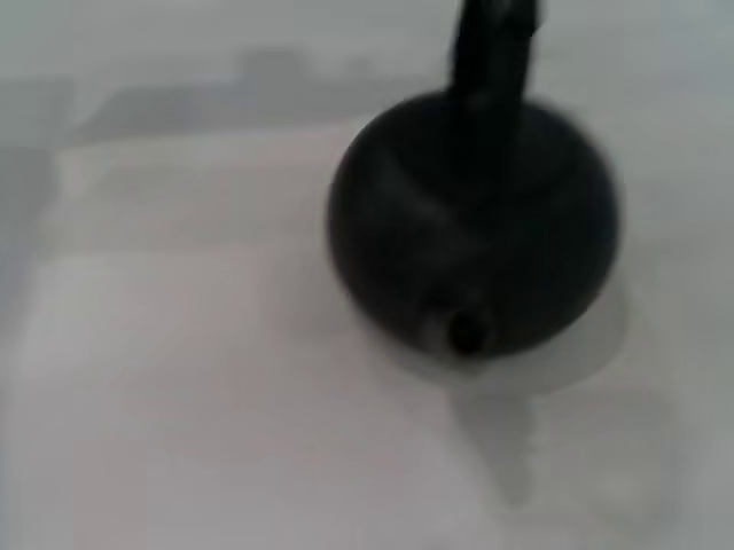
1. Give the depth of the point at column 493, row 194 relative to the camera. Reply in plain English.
I'd estimate 10.2 inches.
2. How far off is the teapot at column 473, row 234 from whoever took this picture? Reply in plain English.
I'd estimate 10.2 inches.
